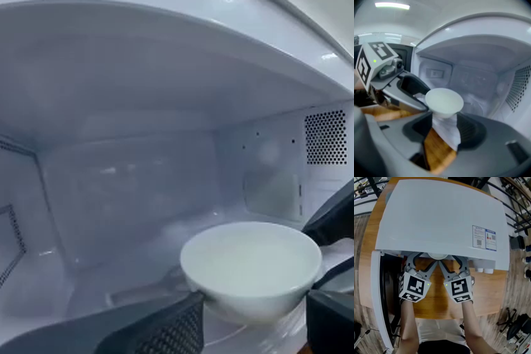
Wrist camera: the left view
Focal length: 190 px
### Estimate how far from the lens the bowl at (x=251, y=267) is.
Around 3.7 inches.

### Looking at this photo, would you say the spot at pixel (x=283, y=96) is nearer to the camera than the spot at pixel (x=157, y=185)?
Yes.

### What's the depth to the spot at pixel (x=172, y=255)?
Around 10.0 inches.

